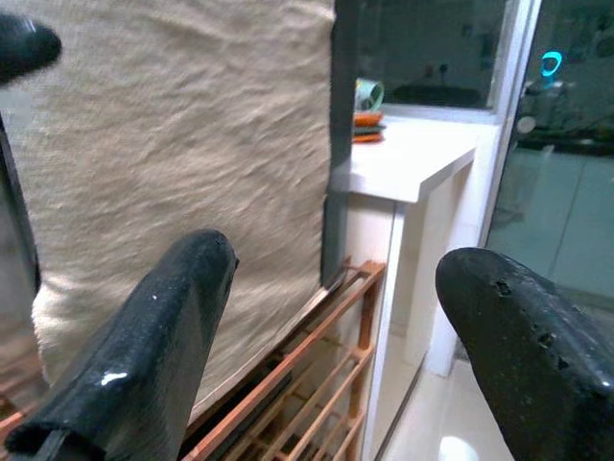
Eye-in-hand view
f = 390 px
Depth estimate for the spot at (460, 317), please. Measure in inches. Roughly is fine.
4 inches

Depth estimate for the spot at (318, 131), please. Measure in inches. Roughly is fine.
16 inches

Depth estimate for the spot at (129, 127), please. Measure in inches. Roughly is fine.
9 inches

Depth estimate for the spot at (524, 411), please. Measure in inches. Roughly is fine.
3 inches

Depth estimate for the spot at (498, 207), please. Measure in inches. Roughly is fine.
43 inches

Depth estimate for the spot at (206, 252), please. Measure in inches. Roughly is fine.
3 inches

